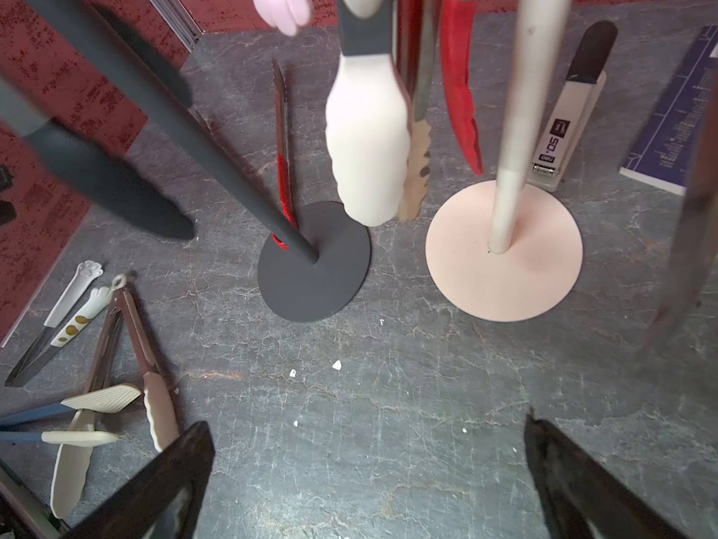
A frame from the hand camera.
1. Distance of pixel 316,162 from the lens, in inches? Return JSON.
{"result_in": 16.9}
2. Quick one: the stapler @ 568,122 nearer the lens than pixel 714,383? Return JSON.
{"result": false}
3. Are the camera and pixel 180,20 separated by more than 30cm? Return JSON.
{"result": true}
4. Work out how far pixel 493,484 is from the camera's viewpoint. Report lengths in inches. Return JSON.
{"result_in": 10.0}
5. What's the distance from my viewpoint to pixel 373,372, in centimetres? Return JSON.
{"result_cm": 31.1}
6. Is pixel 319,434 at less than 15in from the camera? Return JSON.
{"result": true}
